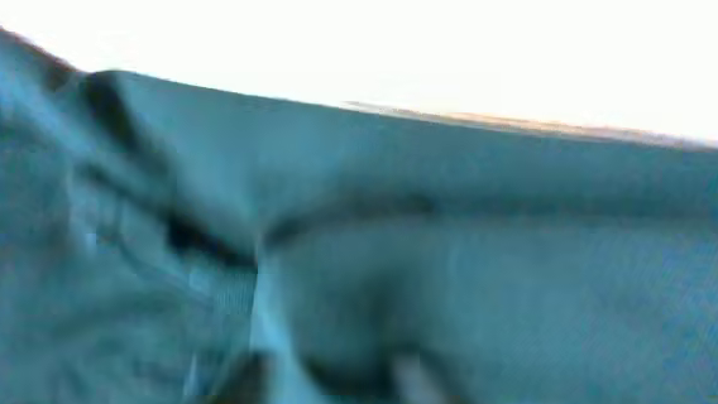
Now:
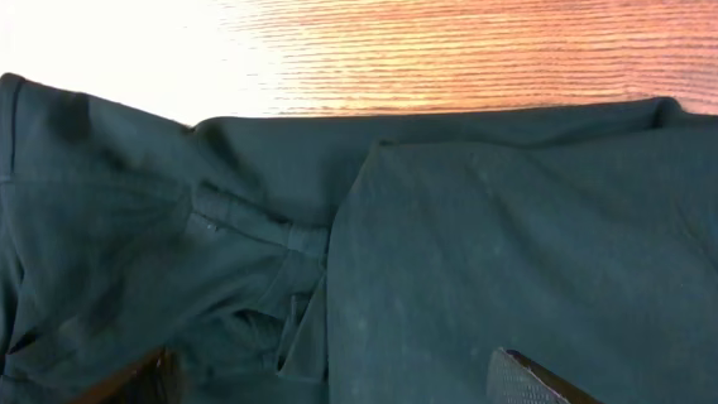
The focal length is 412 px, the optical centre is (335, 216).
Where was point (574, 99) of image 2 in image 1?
[701, 114]
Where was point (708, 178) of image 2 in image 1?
out of view
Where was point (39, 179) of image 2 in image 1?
out of view
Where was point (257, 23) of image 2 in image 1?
out of view
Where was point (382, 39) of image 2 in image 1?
out of view
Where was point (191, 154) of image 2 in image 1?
[66, 117]
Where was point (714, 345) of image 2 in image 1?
out of view
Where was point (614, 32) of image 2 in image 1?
out of view
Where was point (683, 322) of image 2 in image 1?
out of view
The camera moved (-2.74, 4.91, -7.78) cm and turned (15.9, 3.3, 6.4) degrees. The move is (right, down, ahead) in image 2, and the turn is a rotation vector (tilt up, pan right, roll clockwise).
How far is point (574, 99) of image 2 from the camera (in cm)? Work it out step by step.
In image 1: (701, 114)
Lens distortion: small
Without the rotation = (701, 114) rotated by (-15.9, -3.3, -6.4) degrees = (641, 197)
Parallax in y = 197 - 99 = 98 px
Pixels from centre = 197 - 216 = -19 px
Depth = (focal length × move down - pixels from centre × move ahead) / parallax = (412 × 4.91 - (-19) × (-7.78)) / 98 = (2022.92 - 147.82) / 98 = 1875.1 / 98 = 19.1 cm
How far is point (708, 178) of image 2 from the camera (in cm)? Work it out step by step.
In image 1: out of view, so can't triangulate
Depth ≈ 15.9 cm
